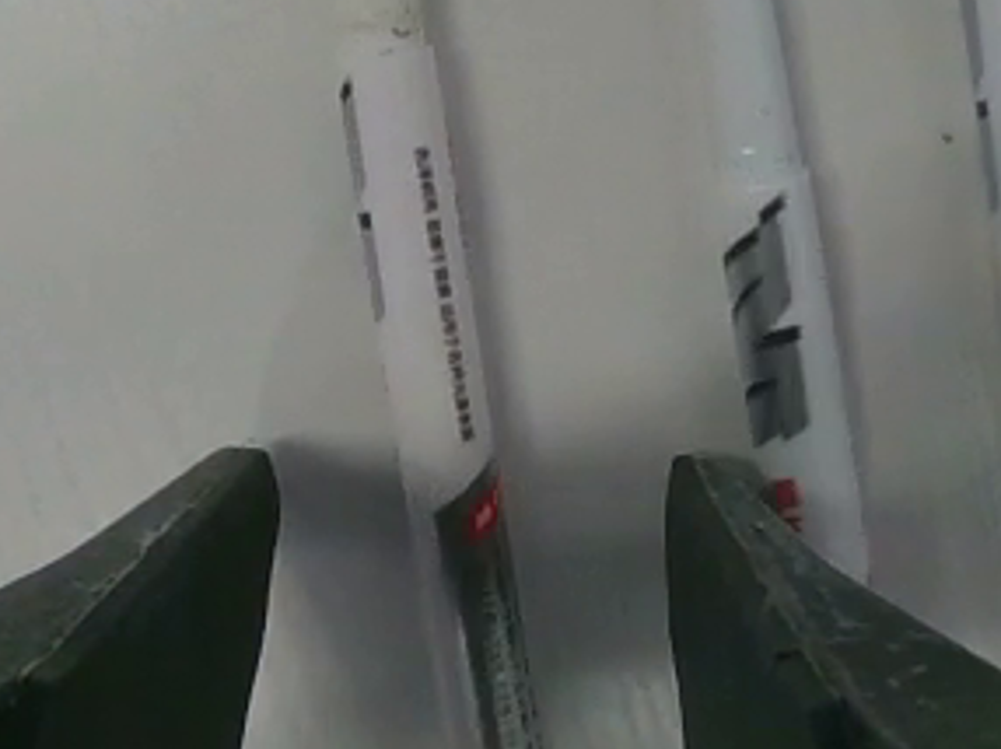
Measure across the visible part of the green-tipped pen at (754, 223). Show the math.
Actual size: about 1.0 cm
Edges: (717, 230), (817, 213)
Size in pixels = sqrt((817 - 717)^2 + (230 - 213)^2) = 101 px
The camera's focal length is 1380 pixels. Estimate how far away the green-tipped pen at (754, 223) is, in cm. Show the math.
Depth = focal length * actual size / size in pixels = 1380 * 1.0 / 101 = 13.7 cm
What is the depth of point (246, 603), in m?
0.135
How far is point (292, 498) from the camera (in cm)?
15.3
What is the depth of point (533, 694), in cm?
15.7
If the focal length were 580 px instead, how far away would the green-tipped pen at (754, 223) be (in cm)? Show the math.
Depth = focal length * actual size / size in pixels = 580 * 1.0 / 101 = 5.7 cm
